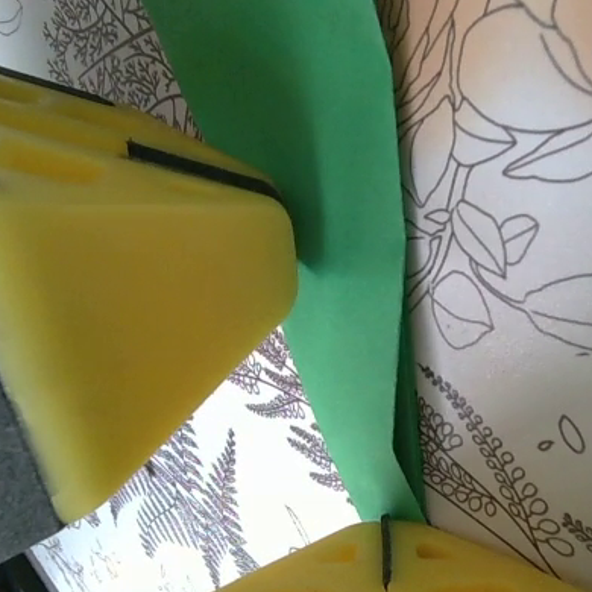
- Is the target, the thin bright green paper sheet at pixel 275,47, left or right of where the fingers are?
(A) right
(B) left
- B
